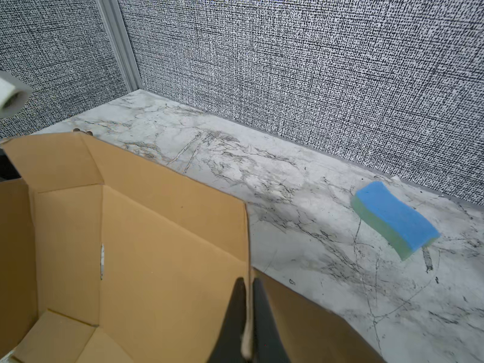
How wide must the gripper open to fit around the sponge near (409, 232)?

approximately 60 millimetres

